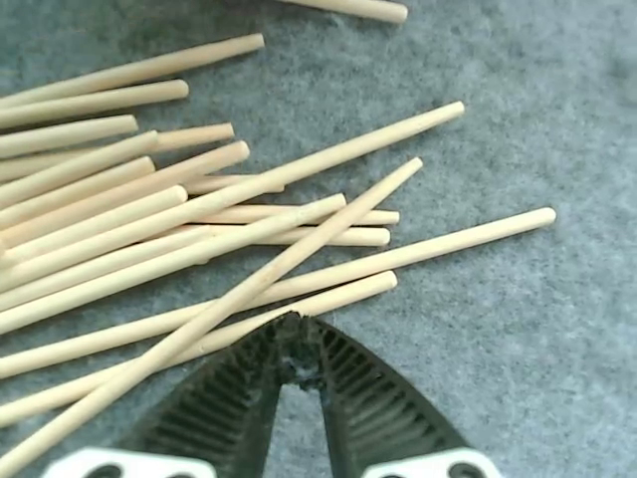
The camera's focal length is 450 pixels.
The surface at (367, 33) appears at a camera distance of sixteen centimetres.
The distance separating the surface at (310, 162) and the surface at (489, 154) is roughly six centimetres.
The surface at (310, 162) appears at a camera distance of fourteen centimetres.
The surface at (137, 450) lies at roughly eight centimetres from the camera.
